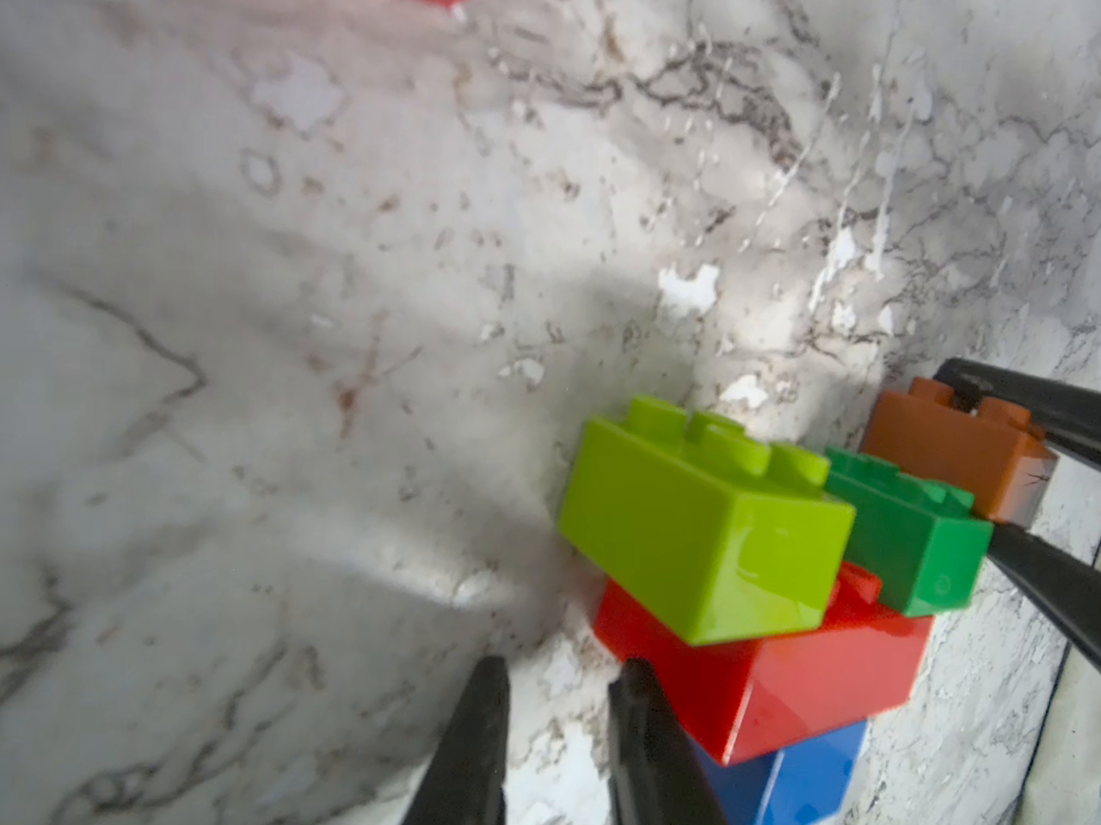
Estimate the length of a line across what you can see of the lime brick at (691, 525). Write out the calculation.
Actual span ≈ 4.1 cm
Opposite edges: (568, 486), (837, 572)
Apparent span = √((837 − 568)² + (572 − 486)²) = 282 px
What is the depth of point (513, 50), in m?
0.077
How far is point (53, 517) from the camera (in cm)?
6.0
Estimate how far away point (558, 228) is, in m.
0.087
